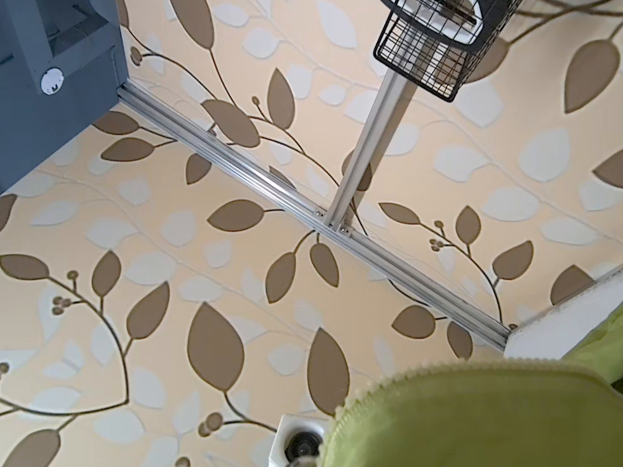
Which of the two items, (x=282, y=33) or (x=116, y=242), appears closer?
(x=282, y=33)

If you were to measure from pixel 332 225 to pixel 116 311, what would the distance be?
43.6cm

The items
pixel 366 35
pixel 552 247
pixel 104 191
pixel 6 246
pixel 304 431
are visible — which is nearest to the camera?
pixel 304 431

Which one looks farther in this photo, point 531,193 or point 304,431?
point 531,193

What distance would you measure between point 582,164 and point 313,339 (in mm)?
502

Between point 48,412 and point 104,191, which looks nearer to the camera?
point 48,412

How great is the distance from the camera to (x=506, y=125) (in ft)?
1.928

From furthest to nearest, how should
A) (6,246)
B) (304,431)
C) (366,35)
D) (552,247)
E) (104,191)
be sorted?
1. (104,191)
2. (6,246)
3. (552,247)
4. (366,35)
5. (304,431)

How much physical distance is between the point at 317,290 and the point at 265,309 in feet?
0.369

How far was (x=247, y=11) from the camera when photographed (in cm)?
69.2

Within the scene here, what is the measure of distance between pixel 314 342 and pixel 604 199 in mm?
507

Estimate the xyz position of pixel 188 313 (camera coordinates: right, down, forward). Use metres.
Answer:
(-0.216, 0.137, 0.763)

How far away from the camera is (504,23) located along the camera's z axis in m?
0.368

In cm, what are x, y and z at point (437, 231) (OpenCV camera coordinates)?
(23.4, 0.0, 77.9)

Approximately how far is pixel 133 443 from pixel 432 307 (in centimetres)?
60.5

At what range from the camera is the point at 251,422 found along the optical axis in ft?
2.267

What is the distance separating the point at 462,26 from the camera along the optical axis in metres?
0.388

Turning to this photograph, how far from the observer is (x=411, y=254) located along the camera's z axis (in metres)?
0.856

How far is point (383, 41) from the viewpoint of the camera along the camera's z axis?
41.7cm

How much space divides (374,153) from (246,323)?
1.187 ft

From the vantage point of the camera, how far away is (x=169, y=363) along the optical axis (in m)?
0.711

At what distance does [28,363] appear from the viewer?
2.185 ft

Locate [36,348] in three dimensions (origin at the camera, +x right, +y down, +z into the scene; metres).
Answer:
(-0.433, 0.173, 0.680)
